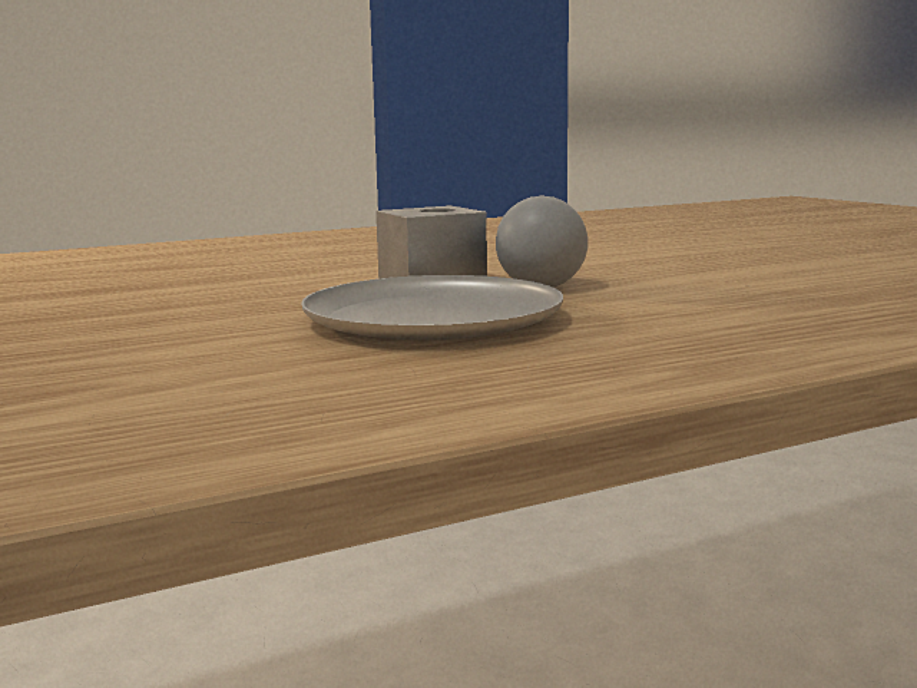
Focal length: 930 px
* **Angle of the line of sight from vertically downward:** 76 degrees
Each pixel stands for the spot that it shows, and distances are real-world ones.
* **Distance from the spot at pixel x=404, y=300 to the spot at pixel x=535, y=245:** 10 cm
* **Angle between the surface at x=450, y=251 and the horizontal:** 90 degrees
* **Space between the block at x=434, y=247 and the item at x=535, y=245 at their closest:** 1 cm
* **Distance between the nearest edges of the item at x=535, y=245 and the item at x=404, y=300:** 2 cm
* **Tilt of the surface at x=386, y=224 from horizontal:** 90 degrees
